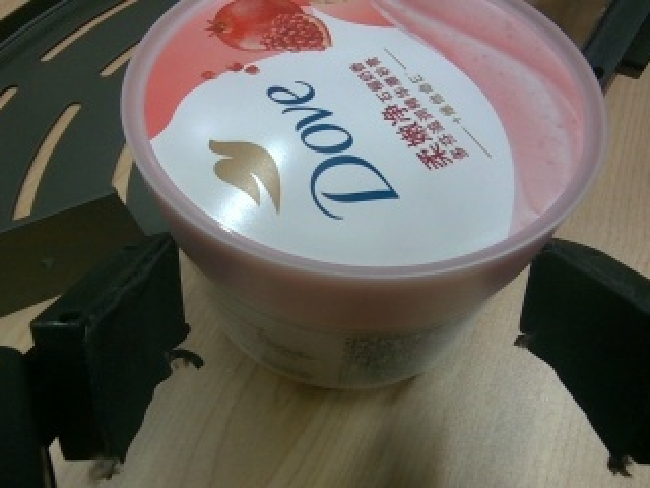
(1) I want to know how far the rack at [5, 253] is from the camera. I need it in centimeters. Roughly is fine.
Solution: About 13 cm.
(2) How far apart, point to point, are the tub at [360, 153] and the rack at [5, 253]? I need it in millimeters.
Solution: Best guess: 122 mm.
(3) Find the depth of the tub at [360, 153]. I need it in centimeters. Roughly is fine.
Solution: Somewhere near 8 cm.
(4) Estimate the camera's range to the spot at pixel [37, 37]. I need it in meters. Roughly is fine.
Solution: About 0.24 m from the camera.
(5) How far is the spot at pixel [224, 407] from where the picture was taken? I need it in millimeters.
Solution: Estimated at 139 mm.
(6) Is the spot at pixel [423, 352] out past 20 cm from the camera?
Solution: no
